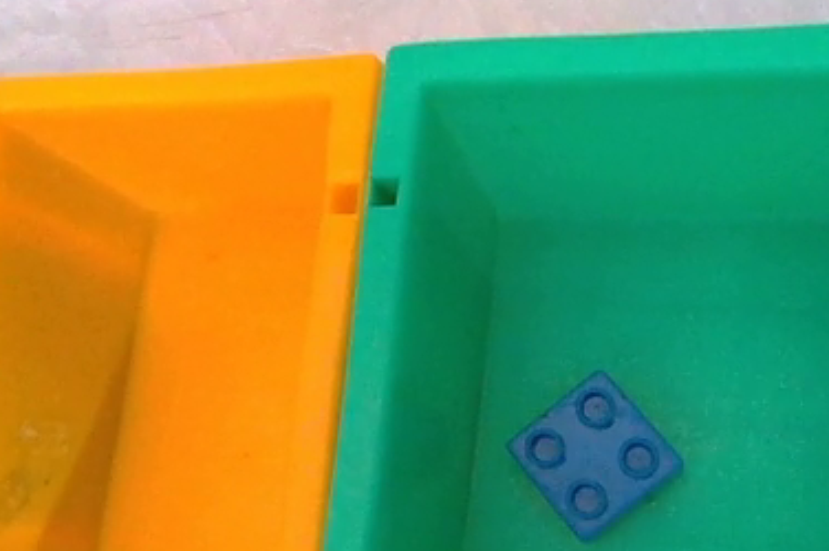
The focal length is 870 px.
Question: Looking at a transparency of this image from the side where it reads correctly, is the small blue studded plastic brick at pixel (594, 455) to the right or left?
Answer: Right

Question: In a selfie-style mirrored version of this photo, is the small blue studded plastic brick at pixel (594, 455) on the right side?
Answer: No

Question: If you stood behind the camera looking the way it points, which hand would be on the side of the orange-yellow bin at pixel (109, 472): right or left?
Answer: Left

